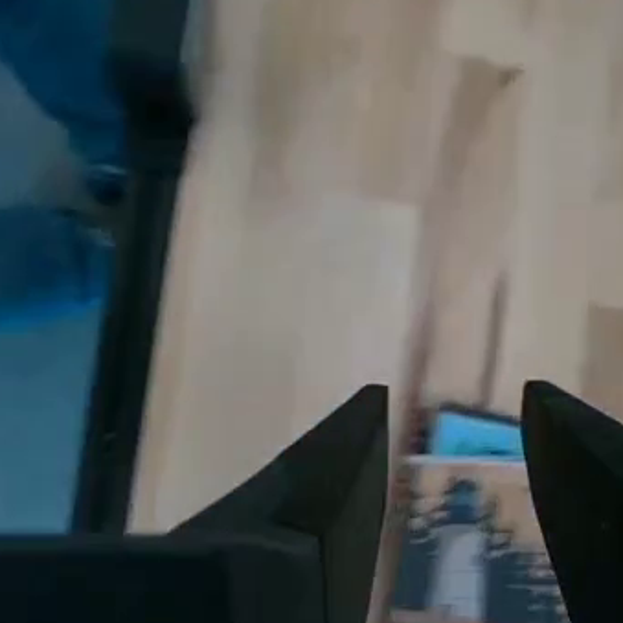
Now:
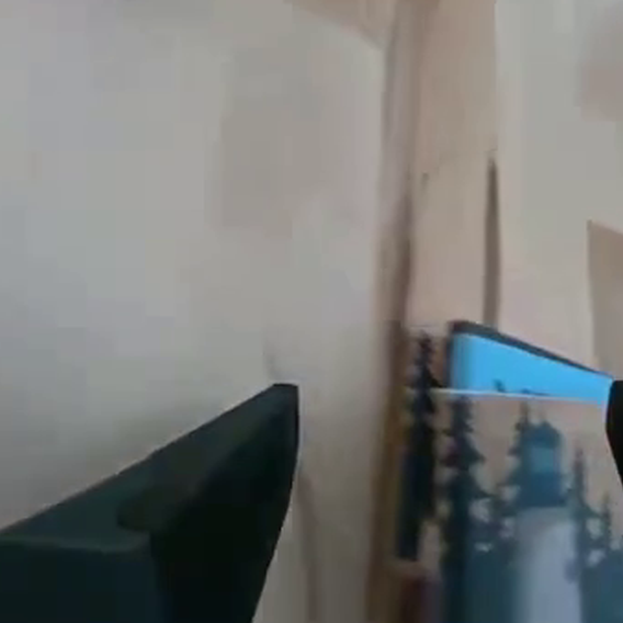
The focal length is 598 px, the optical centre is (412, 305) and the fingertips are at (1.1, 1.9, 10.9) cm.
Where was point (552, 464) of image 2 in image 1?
[472, 501]
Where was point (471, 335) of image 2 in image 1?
[450, 414]
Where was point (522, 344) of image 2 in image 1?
[493, 416]
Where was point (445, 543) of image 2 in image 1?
[399, 536]
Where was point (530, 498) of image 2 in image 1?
[451, 518]
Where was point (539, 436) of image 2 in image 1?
[465, 485]
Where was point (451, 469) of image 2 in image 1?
[404, 500]
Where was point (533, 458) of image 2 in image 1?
[459, 497]
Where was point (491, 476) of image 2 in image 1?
[428, 505]
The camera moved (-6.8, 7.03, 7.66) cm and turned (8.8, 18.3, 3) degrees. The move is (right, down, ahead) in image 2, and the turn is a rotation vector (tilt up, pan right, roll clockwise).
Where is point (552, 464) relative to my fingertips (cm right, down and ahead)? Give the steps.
Match in image 1: (472, 501)
Lens distortion: small
Without the rotation = (472, 501) rotated by (-8.8, -18.3, -3) degrees = (290, 616)
Shift in x = 290 − 552 = -262 px
Pixels from centre = 290 − 412 = -122 px
Depth = (focal length × move right − pixels from centre × move ahead) / shift = (598 × (-6.8) − (-122) × 7.66) / (-262) = (-4066.4 − (-934.52)) / (-262) = -3131.88 / (-262) = 12.0 cm
Right of the camera = (x − centre x) × depth / focal length = (552 − 412) × 12.0 / 598 = 2.8 cm
Down from the camera = (y − centre y) × depth / focal length = (464 − 305) × 12.0 / 598 = 3.2 cm
From the fingertips = (right, down, depth) − fingertips = (2.8, 3.2, 12.0) − (1.1, 1.9, 10.9) = (1.7, 1.3, 1.1) cm
Between the fingers? maybe
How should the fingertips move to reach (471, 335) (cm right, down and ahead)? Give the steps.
Match in image 1: (450, 414)
Lens distortion: small
Without the rotation = (450, 414) rotated by (-8.8, -18.3, -3) degrees = (261, 521)
Shift in x = 261 − 471 = -210 px
Pixels from centre = 261 − 412 = -151 px
Depth = (focal length × move right − pixels from centre × move ahead) / shift = (598 × (-6.8) − (-151) × 7.66) / (-210) = (-4066.4 − (-1156.66)) / (-210) = -2909.74 / (-210) = 13.9 cm
Right of the camera = (x − centre x) × depth / focal length = (471 − 412) × 13.9 / 598 = 1.4 cm
Down from the camera = (y − centre y) × depth / focal length = (335 − 305) × 13.9 / 598 = 0.7 cm
From the fingertips = (right, down, depth) − fingertips = (1.4, 0.7, 13.9) − (1.1, 1.9, 10.9) = (0.3, -1.2, 3.0) cm
Between the fingers? no
